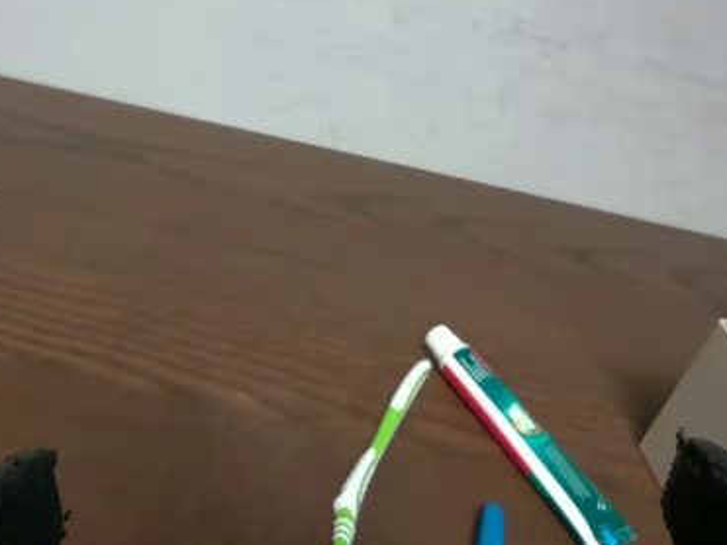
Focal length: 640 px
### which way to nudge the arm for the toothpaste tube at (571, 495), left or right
right

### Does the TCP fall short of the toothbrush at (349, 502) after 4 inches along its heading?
yes

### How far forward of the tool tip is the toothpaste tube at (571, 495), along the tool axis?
approx. 14.7 centimetres

